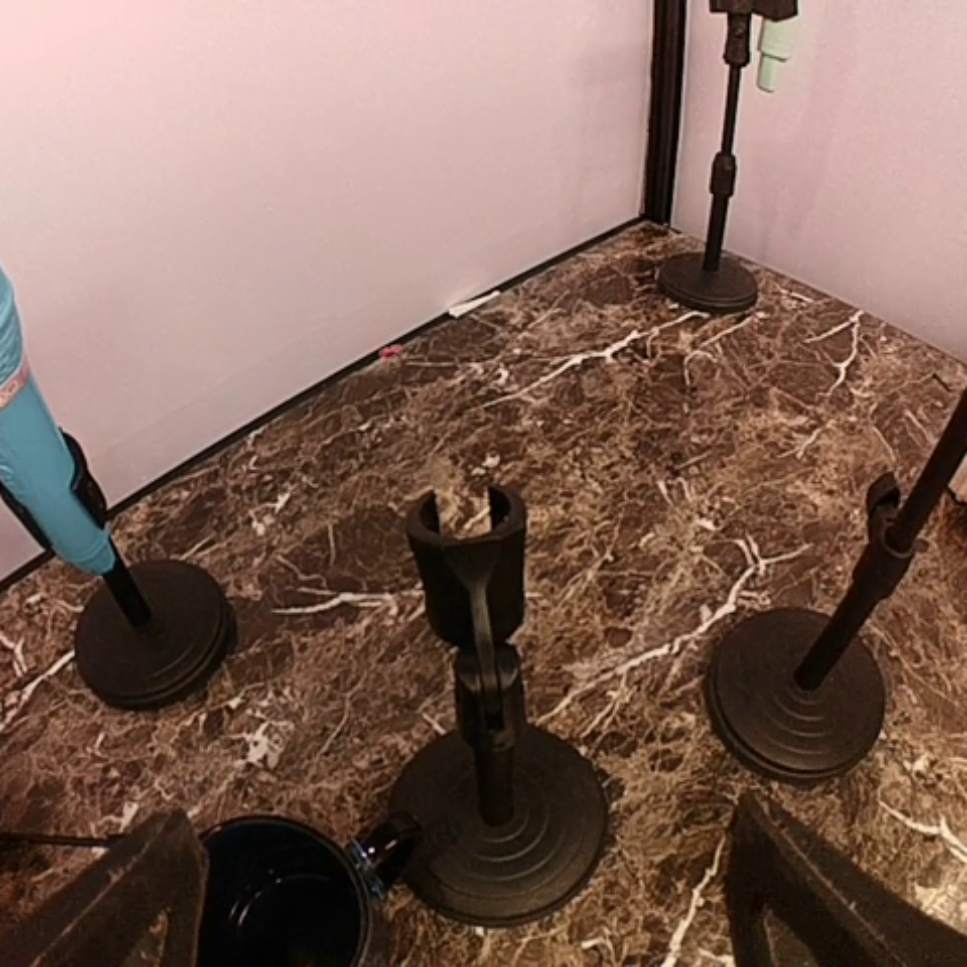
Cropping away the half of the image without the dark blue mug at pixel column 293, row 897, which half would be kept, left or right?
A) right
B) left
B
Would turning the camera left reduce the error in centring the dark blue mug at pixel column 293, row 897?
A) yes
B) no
A
